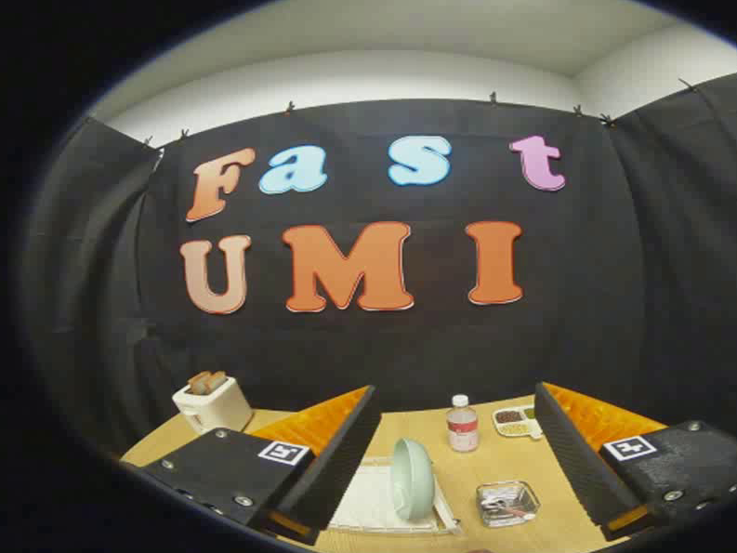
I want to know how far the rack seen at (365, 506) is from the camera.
36.3 centimetres.
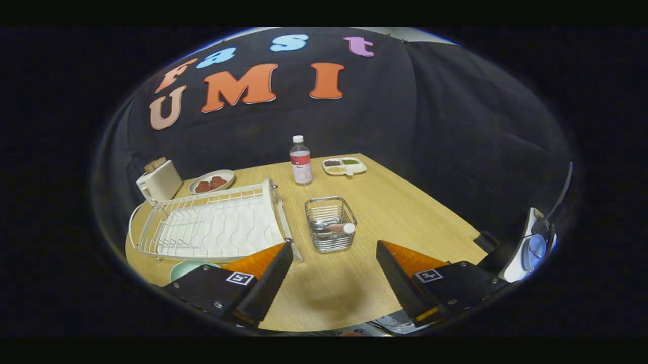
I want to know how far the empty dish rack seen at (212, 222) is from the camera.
35.1 centimetres.
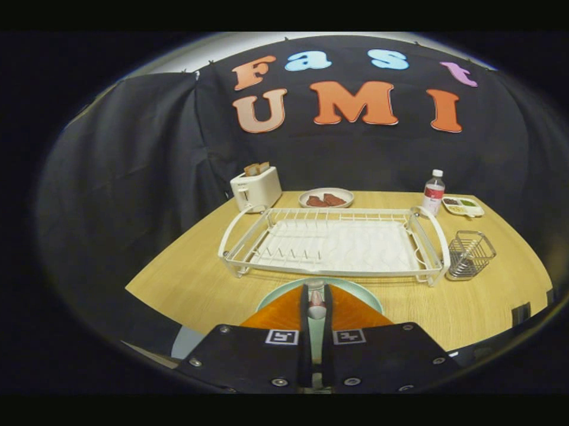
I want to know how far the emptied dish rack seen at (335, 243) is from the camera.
45.1 centimetres.
